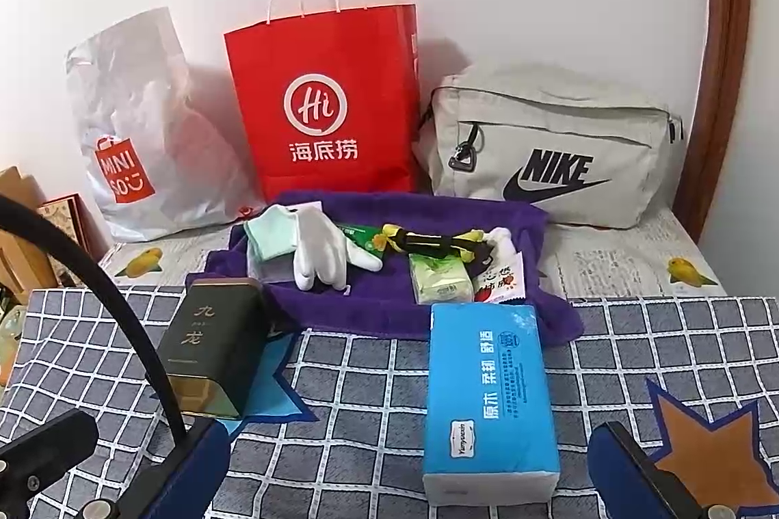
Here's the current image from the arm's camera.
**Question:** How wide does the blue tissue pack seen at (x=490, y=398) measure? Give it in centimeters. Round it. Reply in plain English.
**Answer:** The real-world width of the blue tissue pack seen at (x=490, y=398) is close to 9 cm.

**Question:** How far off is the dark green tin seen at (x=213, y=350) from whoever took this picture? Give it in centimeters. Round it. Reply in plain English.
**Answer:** The distance from the camera to the dark green tin seen at (x=213, y=350) is 32 cm.

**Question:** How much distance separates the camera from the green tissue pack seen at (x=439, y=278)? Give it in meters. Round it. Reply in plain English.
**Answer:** The estimated depth of the green tissue pack seen at (x=439, y=278) from the camera is 0.41 m.

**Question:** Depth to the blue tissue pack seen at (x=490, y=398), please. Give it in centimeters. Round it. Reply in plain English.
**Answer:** From the viewpoint of this photo, the blue tissue pack seen at (x=490, y=398) is 28 cm away.

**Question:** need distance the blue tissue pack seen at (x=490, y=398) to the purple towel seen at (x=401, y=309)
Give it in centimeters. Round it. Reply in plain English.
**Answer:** distance from the blue tissue pack seen at (x=490, y=398) to the purple towel seen at (x=401, y=309) is roughly 13 cm

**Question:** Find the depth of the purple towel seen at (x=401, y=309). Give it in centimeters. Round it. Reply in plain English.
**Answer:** The camera is separated from the purple towel seen at (x=401, y=309) by 38 cm.

